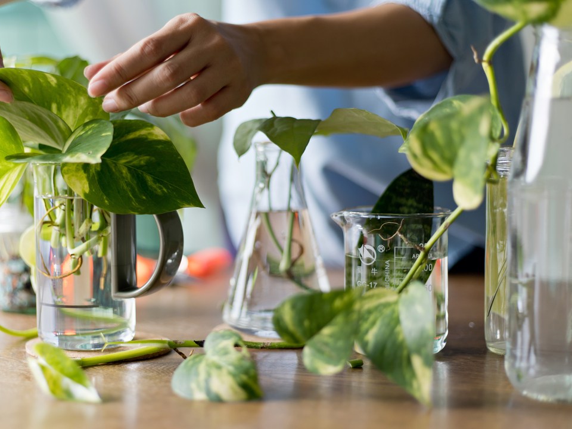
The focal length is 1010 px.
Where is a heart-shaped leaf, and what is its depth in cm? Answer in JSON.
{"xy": [135, 173], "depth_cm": 69.7}
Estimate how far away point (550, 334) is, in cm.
60.5
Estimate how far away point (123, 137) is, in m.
0.70
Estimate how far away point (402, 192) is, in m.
0.73
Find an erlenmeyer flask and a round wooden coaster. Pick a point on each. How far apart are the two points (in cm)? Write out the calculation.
Erlenmeyer flask: at (273, 246), depth ~ 81.2 cm
Round wooden coaster: at (107, 350), depth ~ 74.5 cm
Difference across the image ~ 14.7 cm
Depth difference = 81.2 - 74.5 = 6.7 cm
Straight-line distance = sqrt(difference across the image**2 + depth difference**2) = sqrt(14.7**2 + 6.7**2) = 16.2 cm
